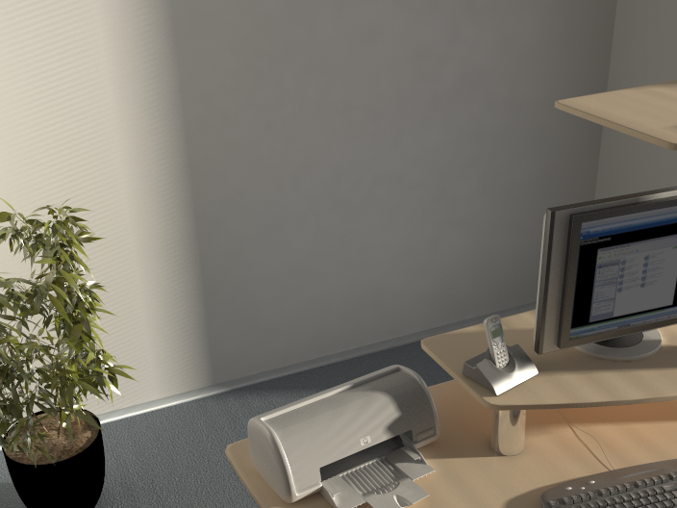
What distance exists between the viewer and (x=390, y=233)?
3715 mm

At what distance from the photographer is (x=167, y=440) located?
3328mm

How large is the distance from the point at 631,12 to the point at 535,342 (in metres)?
2.16

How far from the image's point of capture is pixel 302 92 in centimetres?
330

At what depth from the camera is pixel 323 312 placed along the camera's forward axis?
3723mm

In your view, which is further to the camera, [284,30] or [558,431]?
[284,30]

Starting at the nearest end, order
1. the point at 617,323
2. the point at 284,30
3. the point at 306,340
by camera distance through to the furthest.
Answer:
the point at 617,323 < the point at 284,30 < the point at 306,340

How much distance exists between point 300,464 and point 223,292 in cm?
167

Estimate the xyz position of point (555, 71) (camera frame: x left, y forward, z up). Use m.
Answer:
(-0.93, 3.75, 0.79)

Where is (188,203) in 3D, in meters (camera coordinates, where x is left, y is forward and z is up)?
(0.58, 3.27, 0.19)

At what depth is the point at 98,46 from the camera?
115 inches

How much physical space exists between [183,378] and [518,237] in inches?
66.1

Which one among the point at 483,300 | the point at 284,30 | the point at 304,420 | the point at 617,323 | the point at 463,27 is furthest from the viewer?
the point at 483,300

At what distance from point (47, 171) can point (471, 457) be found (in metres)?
1.83

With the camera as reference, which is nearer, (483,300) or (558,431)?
(558,431)

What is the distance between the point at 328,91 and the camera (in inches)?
132

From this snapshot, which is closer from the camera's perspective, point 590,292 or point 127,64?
point 590,292

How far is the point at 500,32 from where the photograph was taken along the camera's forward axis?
3565 millimetres

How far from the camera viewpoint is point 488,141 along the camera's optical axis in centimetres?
375

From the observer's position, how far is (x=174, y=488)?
307cm

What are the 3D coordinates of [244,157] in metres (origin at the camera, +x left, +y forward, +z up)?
(0.36, 3.30, 0.37)

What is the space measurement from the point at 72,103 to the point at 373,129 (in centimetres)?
119

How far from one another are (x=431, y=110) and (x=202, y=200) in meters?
1.03
